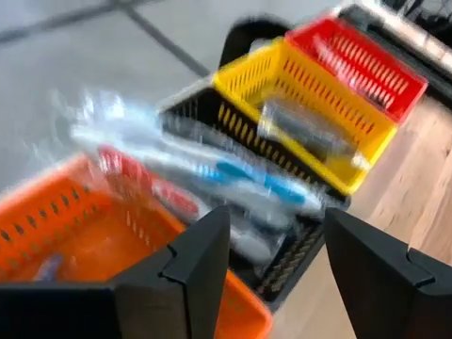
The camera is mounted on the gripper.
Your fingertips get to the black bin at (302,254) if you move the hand 2 cm to the right, 7 cm down and 8 cm forward.
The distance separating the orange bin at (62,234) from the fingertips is 17 cm.
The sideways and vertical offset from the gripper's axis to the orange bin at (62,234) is 14 cm to the left and 6 cm down.
